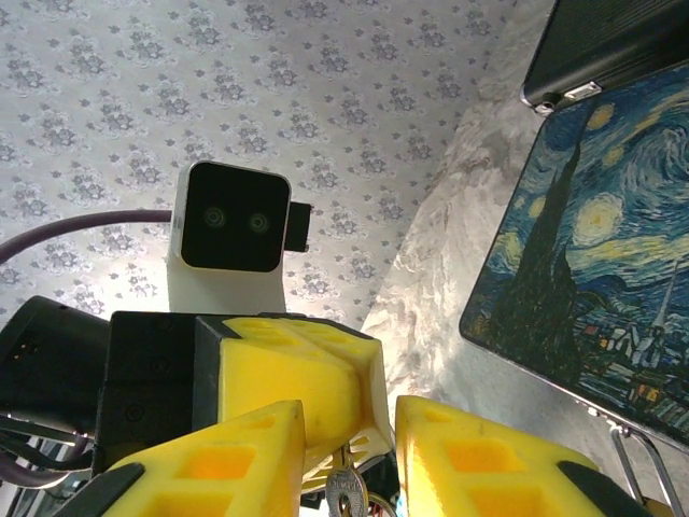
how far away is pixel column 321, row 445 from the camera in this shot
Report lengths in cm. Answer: 9.5
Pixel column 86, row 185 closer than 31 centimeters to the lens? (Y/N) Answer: N
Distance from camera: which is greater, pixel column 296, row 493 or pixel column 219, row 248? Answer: pixel column 219, row 248
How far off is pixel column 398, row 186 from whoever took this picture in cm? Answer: 73.7
